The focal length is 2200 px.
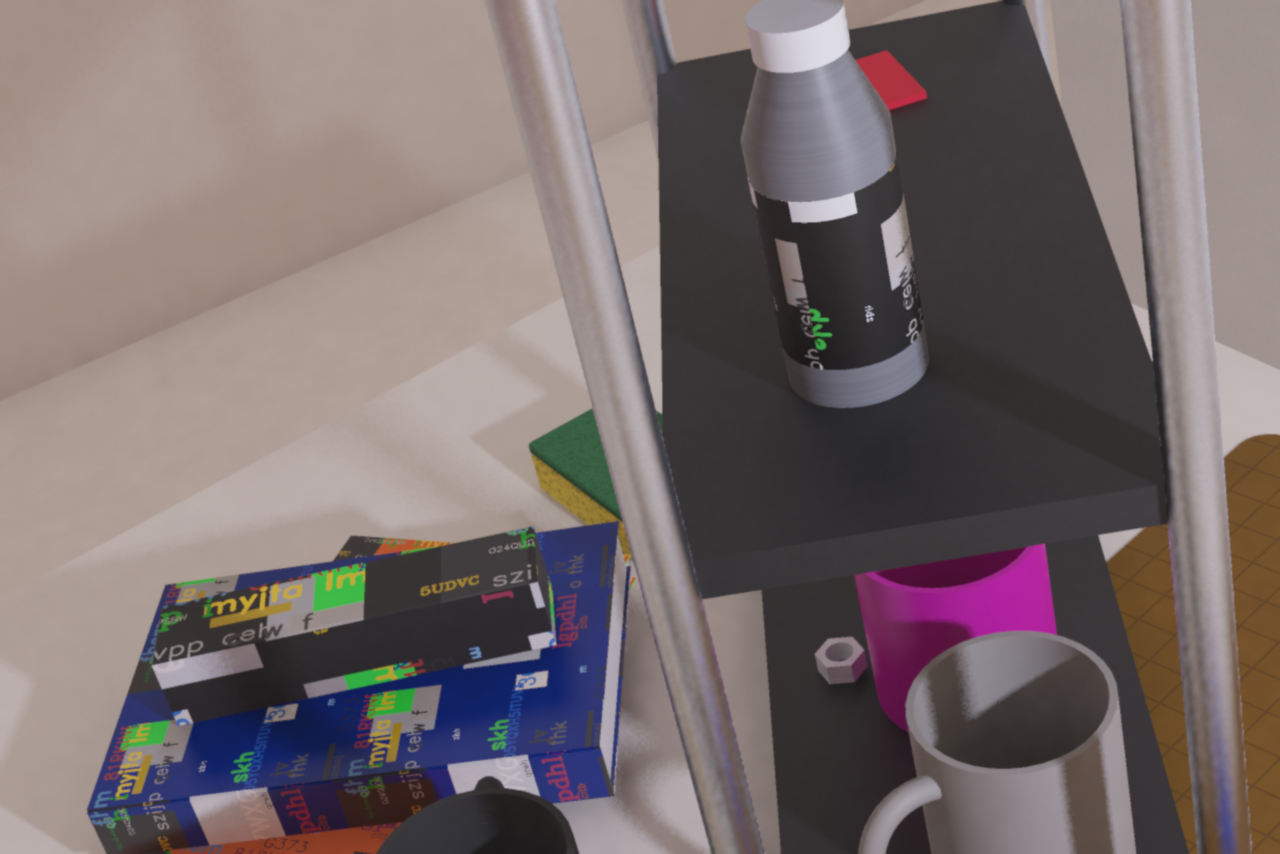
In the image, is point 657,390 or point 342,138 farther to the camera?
point 342,138

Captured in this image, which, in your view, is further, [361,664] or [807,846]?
[361,664]

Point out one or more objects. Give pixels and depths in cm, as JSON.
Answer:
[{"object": "bottle", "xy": [830, 210], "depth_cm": 67.6}]

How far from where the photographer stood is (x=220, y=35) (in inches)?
119.56

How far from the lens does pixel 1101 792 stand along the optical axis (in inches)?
31.42

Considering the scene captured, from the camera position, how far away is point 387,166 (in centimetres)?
324.2

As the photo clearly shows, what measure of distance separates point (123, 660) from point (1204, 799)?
61.3 centimetres

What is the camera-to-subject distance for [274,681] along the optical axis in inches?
39.21

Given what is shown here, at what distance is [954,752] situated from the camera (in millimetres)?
862

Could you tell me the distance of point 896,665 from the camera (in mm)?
924

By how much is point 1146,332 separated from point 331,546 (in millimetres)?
452

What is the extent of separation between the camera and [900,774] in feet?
3.038

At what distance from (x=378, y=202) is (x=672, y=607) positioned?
8.700 feet

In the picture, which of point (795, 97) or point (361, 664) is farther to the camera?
point (361, 664)

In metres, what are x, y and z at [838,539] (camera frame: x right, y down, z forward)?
(0.060, 0.034, 0.663)

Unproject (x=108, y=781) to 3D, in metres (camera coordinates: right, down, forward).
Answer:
(-0.238, 0.159, 0.985)

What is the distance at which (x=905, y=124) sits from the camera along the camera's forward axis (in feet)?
2.855

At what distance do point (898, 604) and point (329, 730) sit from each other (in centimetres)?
26.5
